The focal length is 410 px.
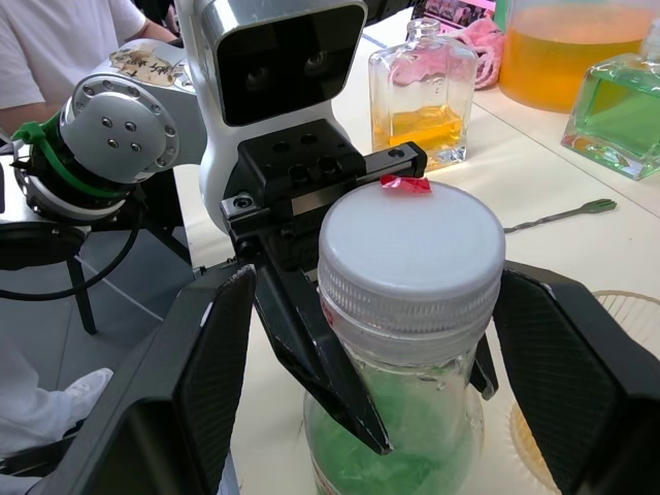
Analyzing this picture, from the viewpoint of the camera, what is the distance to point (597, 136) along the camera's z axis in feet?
1.358

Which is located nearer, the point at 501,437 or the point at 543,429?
the point at 543,429

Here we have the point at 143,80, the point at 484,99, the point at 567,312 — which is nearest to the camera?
the point at 567,312

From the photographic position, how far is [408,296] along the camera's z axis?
74 millimetres

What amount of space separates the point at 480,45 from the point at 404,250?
603 millimetres

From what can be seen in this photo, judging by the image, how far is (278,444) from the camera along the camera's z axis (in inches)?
9.55

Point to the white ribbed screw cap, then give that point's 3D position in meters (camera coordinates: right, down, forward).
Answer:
[409,258], at (0.016, 0.003, 0.079)

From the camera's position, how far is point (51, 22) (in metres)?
0.836

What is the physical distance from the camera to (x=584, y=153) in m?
0.431

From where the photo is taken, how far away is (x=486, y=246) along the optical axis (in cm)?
7.9

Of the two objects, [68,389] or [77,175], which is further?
[68,389]

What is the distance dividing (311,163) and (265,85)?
0.096ft

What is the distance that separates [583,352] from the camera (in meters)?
0.063

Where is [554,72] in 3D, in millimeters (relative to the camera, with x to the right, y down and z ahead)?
(271, -206, 479)

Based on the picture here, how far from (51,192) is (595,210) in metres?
0.432

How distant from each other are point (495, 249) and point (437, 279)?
0.014 metres

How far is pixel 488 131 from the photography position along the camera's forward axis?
48.6 centimetres

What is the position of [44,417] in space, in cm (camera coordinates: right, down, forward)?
(-63.7, 38.9, 90.2)
